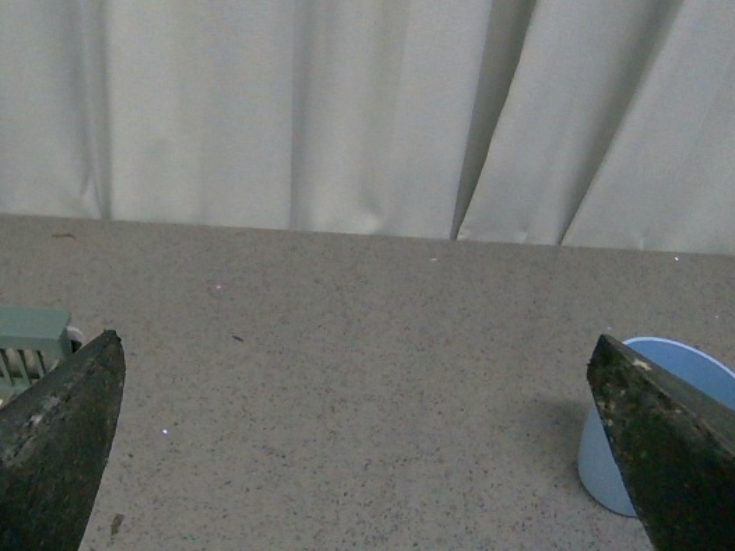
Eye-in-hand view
Q: On which side, left or right, of the fingers is the cup at pixel [682, 360]? Format: JSON
A: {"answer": "right"}
Q: How far does the hand need to go straight ahead to be even with the cup at pixel [682, 360]? In cm, please. Format: JSON
A: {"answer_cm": 19.5}
Q: Is moving up or moving down in the wrist cam view what aims the gripper at the cup at pixel [682, 360]? Format: JSON
A: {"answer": "down"}
